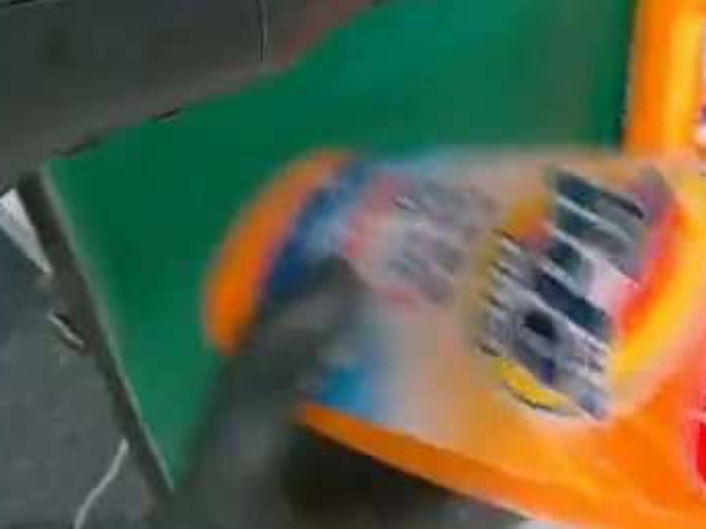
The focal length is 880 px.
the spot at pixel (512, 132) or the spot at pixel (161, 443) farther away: The spot at pixel (512, 132)
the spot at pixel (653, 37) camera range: 481 millimeters
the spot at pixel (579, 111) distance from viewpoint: 542 millimeters
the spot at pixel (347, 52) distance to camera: 372 millimeters
